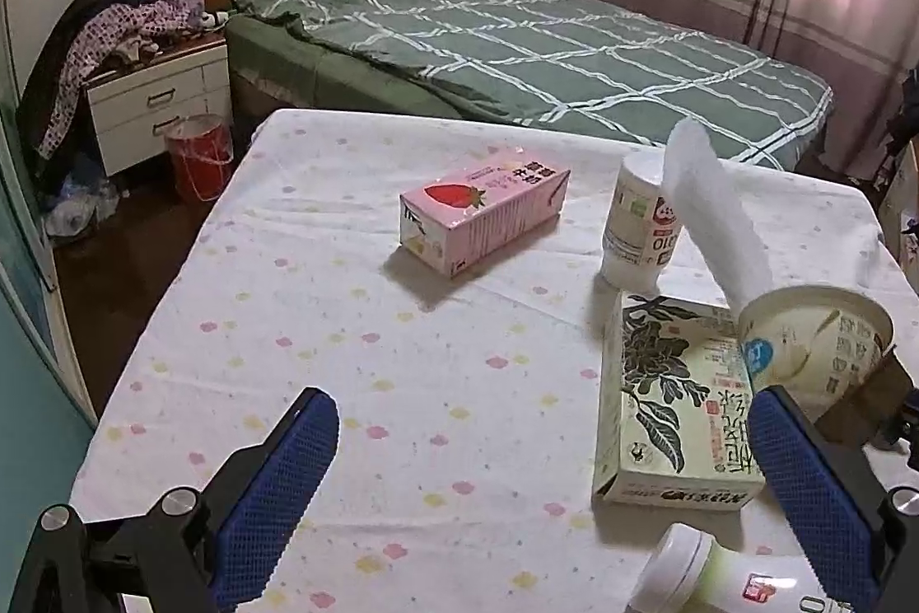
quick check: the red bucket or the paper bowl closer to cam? The paper bowl.
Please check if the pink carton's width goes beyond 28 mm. Yes.
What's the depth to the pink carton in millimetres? About 304 mm.
